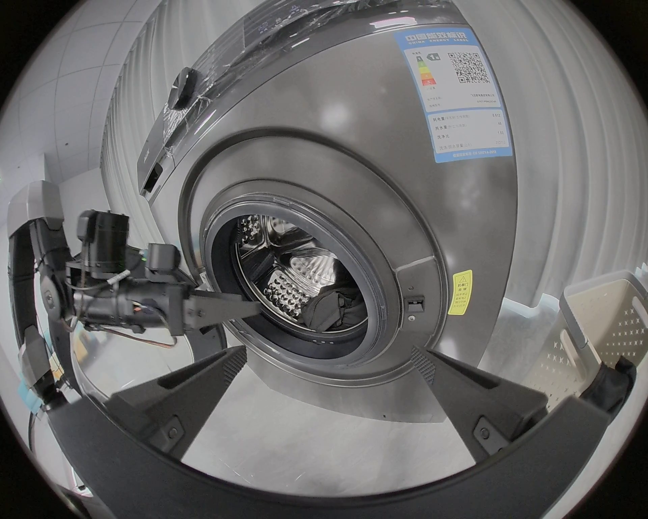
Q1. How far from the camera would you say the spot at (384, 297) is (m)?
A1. Roughly 0.186 metres.

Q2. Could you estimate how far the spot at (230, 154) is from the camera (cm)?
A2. Around 16.6 centimetres.

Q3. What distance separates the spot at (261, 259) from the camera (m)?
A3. 0.545 metres, roughly.

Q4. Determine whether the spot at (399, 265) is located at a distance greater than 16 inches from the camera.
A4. no

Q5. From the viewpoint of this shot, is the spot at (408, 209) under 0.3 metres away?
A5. yes

